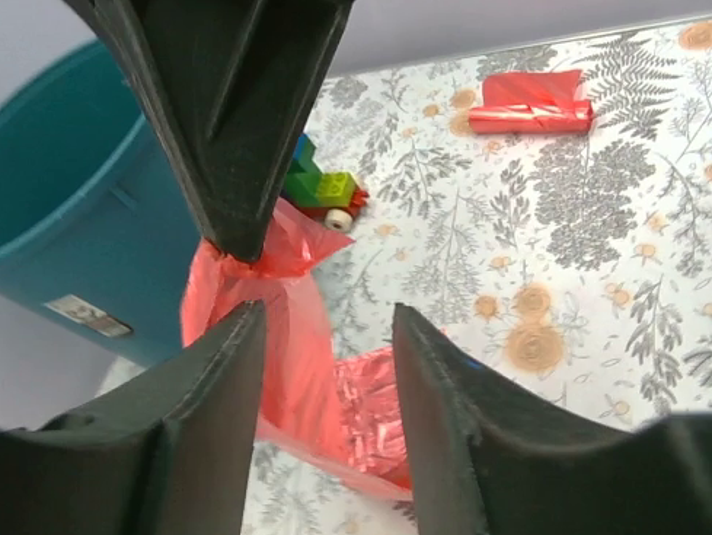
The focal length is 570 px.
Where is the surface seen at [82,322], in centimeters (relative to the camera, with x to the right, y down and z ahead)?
(-21.1, 4.3, 43.2)

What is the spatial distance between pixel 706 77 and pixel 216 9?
538 mm

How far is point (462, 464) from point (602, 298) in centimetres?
43.4

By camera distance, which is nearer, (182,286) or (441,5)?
(182,286)

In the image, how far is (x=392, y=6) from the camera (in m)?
0.71

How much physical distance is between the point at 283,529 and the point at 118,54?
16.27 inches

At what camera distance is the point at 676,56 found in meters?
0.56

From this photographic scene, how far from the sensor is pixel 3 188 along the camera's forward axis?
0.50 meters

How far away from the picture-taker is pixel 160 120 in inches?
6.10

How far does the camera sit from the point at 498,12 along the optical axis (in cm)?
68.0

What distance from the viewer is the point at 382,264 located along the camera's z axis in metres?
0.57

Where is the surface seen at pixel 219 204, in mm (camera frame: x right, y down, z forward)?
(-39, -18, 159)

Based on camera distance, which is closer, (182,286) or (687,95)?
(182,286)

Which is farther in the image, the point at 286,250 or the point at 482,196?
the point at 482,196

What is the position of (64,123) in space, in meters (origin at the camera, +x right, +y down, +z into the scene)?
(-0.274, -0.136, 0.520)

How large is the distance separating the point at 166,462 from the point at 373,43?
30.60 inches

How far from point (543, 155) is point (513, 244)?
0.11 metres

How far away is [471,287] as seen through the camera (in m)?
0.52

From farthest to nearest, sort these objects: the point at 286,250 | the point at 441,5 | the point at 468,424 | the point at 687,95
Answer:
the point at 441,5 → the point at 687,95 → the point at 286,250 → the point at 468,424

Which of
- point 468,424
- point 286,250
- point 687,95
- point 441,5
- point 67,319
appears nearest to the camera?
point 468,424

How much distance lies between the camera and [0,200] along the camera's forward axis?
1.621 ft

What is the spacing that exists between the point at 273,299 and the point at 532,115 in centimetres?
46.6

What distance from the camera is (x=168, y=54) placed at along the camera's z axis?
0.15 meters
